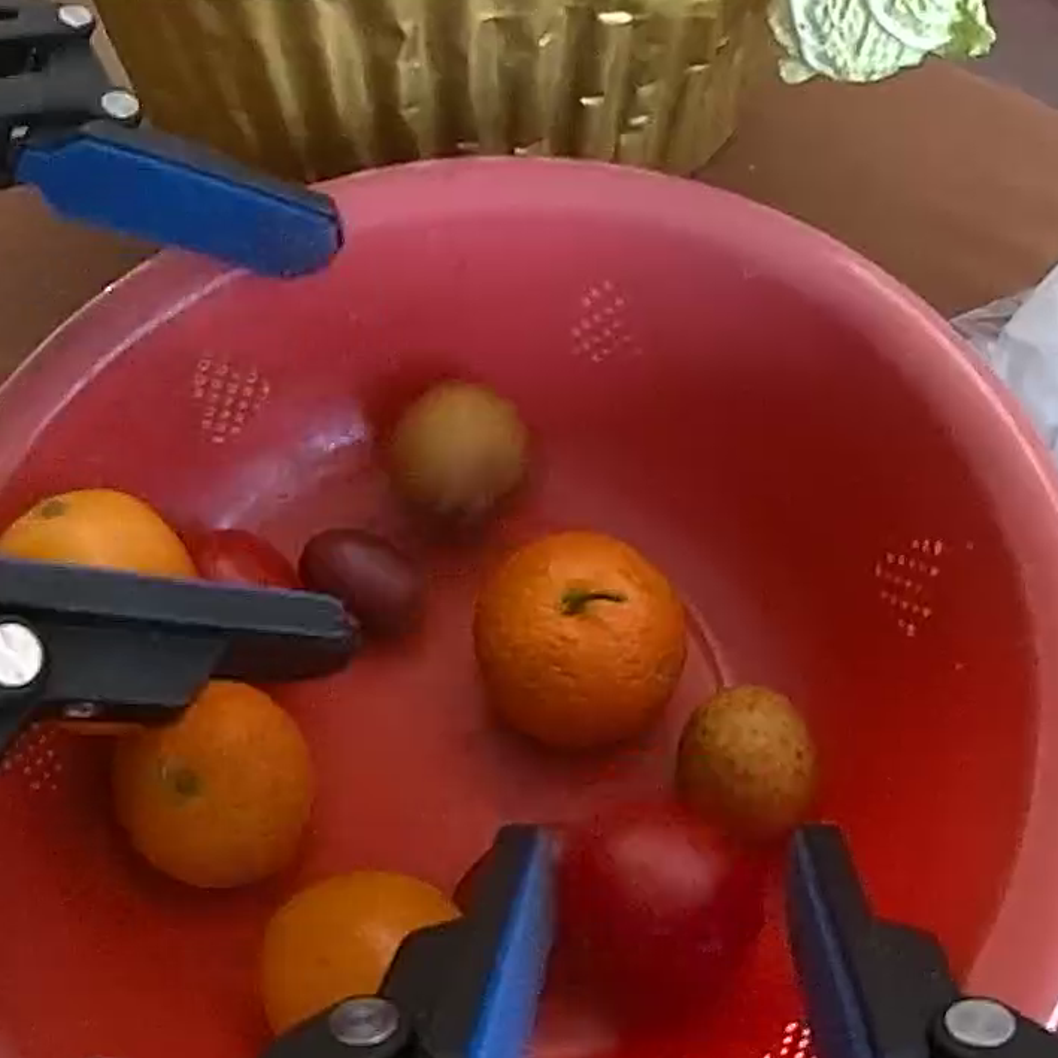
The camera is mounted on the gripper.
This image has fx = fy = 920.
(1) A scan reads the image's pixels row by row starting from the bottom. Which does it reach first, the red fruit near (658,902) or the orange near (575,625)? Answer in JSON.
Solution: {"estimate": "the red fruit"}
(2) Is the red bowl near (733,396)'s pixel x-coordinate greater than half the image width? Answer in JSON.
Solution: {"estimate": "yes"}
